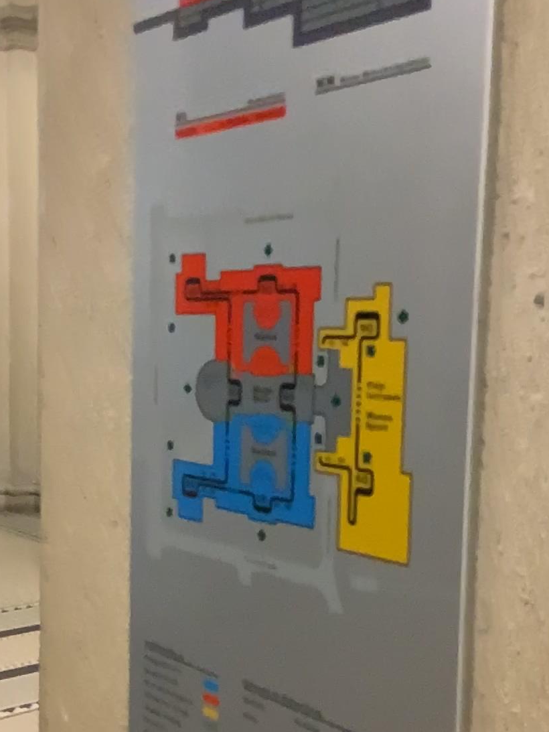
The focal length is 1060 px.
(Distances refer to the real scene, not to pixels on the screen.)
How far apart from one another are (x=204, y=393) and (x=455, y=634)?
331mm

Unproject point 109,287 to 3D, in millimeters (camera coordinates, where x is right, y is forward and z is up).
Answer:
(-170, 1093, 80)

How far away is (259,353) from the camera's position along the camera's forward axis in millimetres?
902

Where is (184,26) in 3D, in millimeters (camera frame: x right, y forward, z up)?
(-81, 978, 305)

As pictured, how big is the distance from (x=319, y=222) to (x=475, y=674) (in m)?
0.37

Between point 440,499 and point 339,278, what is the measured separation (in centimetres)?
19

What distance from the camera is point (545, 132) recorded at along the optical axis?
0.71 metres

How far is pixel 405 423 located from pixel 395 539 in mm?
88

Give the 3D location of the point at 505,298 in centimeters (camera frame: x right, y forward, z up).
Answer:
(16, 73, 5)

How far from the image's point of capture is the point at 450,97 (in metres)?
0.75

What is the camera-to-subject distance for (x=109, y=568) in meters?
1.10

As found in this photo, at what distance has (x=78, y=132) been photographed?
114 cm

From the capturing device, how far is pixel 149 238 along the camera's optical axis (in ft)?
3.36

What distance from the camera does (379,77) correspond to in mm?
802

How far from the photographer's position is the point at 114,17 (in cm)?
109

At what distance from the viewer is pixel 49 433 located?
47.7 inches
